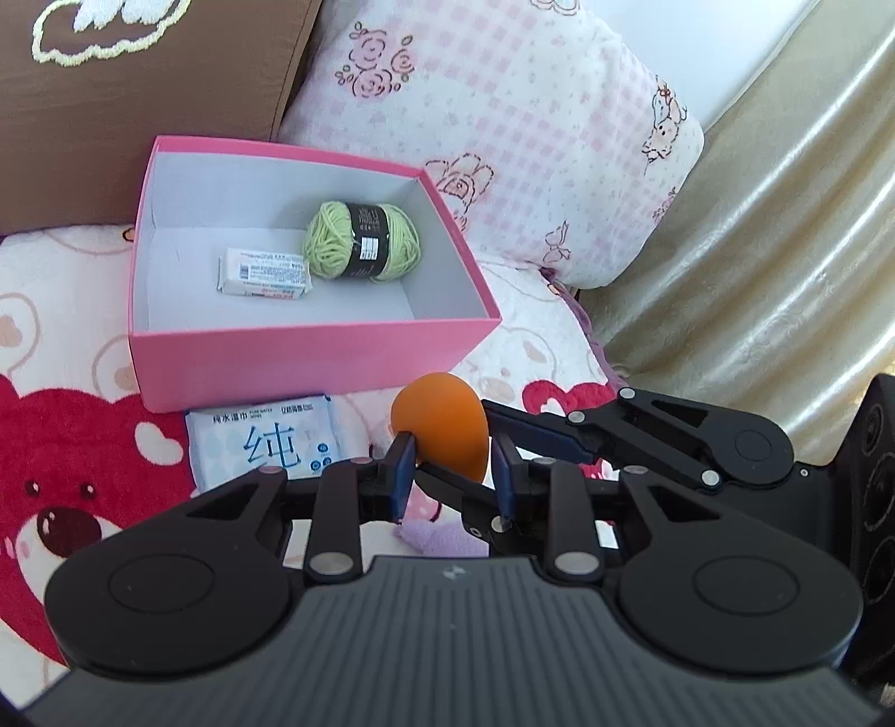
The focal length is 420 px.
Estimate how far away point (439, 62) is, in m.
0.354
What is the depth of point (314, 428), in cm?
31.5
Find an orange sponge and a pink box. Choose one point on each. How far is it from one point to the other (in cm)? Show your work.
Orange sponge: pixel (439, 428), depth ≈ 15.0 cm
Pink box: pixel (314, 358), depth ≈ 29.1 cm
Offset in the image plane ≈ 9.7 cm
Depth offset = 29.1 − 15.0 = 14.1 cm
Distance = √(offset in the image plane² + depth offset²) = √(9.7² + 14.1²) = 17.1 cm
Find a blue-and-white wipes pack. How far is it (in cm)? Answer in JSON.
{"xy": [263, 445], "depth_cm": 28.9}
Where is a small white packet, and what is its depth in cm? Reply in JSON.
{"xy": [264, 275], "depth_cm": 36.2}
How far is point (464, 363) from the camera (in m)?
0.468
